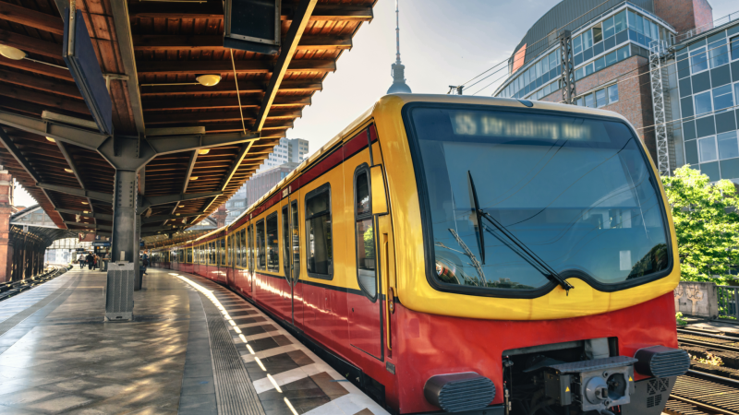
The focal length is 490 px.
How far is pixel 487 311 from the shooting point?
3.57 m

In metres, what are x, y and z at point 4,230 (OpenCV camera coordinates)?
(-31.73, 1.97, 42.28)

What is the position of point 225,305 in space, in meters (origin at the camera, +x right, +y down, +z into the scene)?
(-4.08, 2.79, 13.82)

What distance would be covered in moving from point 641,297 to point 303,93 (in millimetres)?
8610

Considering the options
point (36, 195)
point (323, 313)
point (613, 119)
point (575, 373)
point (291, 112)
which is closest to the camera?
point (575, 373)

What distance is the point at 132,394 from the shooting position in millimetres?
5117

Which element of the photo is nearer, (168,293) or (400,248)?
(400,248)

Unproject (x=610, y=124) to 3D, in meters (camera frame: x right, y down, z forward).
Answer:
(2.18, -0.75, 4.41)

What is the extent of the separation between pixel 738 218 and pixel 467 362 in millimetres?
19376

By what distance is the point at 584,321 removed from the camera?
12.7 feet

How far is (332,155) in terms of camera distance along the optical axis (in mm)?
5363

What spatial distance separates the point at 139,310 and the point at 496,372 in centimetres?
1190

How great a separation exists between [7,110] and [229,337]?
7.10m

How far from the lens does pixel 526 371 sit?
3854 millimetres

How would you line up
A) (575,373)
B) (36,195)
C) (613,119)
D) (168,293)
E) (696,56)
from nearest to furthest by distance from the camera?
(575,373) → (613,119) → (168,293) → (36,195) → (696,56)

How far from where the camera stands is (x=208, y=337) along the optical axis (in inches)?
337

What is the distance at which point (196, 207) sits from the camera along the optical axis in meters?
28.6

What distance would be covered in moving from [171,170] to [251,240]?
6773mm

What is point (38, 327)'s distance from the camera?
31.9 ft

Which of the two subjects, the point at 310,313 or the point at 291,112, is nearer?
the point at 310,313

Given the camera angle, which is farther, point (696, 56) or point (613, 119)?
point (696, 56)

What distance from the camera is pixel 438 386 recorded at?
3398 mm

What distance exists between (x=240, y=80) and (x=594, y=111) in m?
7.25
